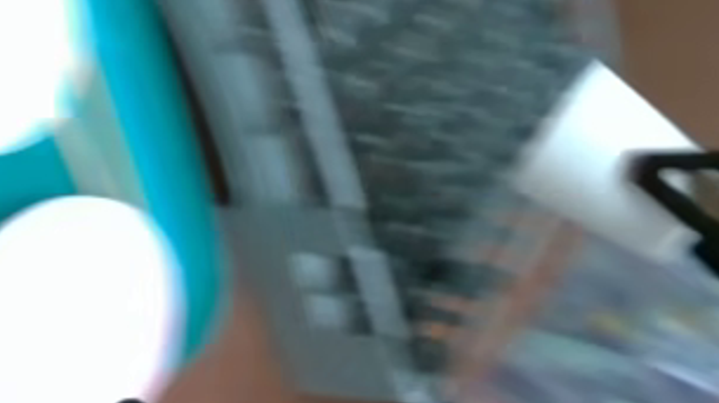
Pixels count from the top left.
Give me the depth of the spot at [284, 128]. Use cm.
44.2 cm
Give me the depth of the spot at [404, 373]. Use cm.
50.4 cm
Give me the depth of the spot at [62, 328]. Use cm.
35.1 cm
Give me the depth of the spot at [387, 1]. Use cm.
60.7 cm
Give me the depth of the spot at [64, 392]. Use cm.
35.2 cm
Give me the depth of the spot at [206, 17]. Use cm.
42.1 cm
